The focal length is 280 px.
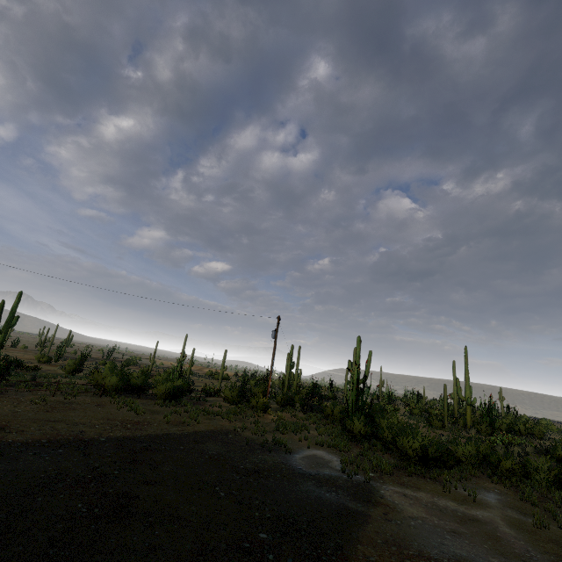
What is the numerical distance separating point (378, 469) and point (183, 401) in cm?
1374

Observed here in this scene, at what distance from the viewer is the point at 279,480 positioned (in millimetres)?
9477

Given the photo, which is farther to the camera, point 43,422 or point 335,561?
point 43,422

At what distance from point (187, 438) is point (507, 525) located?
1207 centimetres

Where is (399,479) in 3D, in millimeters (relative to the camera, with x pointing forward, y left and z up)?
(12062, -5070, -8500)

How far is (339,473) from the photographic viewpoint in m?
11.4

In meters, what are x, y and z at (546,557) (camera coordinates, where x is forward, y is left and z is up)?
(7.37, -6.97, -7.24)

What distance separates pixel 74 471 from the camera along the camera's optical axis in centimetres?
751

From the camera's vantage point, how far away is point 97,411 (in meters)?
14.8

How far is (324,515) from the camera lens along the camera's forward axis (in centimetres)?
756

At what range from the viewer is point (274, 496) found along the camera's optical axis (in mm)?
8172

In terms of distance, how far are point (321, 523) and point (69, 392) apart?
56.6 ft

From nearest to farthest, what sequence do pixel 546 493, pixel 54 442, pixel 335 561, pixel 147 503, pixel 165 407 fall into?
pixel 335 561, pixel 147 503, pixel 54 442, pixel 546 493, pixel 165 407

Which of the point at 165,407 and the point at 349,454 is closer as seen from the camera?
the point at 349,454

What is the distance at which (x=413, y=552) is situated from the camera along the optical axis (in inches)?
253

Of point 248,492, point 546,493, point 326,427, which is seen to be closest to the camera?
point 248,492

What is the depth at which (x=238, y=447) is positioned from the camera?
12703 millimetres

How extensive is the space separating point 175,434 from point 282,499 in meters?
7.04

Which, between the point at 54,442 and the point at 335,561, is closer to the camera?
the point at 335,561

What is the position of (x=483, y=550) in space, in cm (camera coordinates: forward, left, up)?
(719, -518, -688)

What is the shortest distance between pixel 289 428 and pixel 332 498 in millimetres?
10323

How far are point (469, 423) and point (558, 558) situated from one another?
30.5m

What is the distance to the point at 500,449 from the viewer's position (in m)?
22.4
